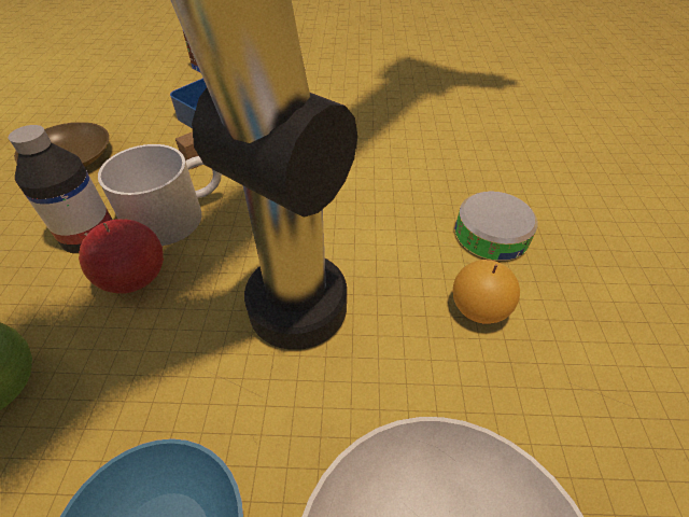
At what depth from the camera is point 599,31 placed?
913 millimetres

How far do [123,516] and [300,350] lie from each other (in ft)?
0.589

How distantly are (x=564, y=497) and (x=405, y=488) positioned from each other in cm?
10.5

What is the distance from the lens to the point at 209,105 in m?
0.268

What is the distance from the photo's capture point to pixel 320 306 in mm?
394

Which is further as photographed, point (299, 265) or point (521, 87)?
point (521, 87)

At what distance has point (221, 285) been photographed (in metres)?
0.453

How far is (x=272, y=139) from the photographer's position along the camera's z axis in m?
0.248

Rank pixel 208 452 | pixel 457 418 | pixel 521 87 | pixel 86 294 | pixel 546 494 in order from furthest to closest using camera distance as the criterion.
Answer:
1. pixel 521 87
2. pixel 86 294
3. pixel 457 418
4. pixel 208 452
5. pixel 546 494

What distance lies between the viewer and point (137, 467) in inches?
12.36

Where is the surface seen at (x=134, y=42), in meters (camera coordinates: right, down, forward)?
(-0.422, -0.432, 0.865)

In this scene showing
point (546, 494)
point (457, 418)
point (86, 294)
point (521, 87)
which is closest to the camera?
point (546, 494)

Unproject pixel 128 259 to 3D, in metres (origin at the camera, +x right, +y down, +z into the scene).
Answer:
(-0.202, 0.001, 0.403)

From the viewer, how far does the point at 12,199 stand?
543mm

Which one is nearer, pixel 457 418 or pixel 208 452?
pixel 208 452

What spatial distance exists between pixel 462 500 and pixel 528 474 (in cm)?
5.4

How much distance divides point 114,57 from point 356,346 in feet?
2.508

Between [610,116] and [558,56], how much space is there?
0.725ft

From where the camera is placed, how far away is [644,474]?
332mm

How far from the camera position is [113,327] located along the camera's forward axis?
41.8cm

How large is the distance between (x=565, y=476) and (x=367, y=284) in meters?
0.236

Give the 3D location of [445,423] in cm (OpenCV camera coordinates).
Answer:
(7.0, 11.4, 29.9)
